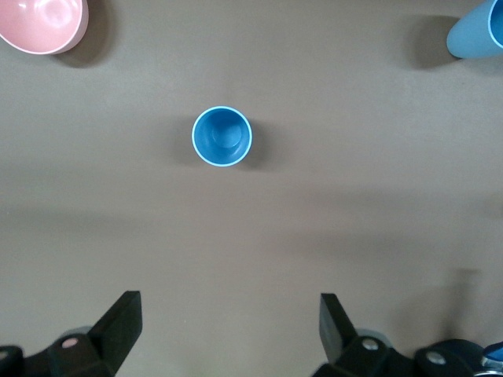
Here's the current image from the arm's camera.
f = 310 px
Question: Tool tip moves 250 mm along its heading. Still short of the bright cup located at (222, 137) afterwards? Answer yes or no.
Answer: Yes

Question: Horizontal alignment with the bright cup located at (222, 137) requires moving which way, left or right? Reply in plain English.
Answer: Pretty sure it's left.

